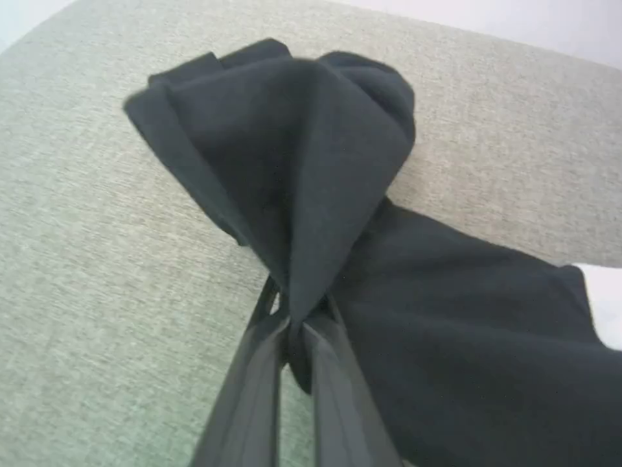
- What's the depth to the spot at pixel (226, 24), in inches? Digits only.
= 9.5
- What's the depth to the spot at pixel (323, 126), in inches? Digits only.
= 4.4
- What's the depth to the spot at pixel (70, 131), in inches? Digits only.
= 6.9
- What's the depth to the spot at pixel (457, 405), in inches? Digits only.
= 4.4
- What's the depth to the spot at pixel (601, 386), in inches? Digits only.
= 4.3
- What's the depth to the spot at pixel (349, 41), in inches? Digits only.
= 9.1
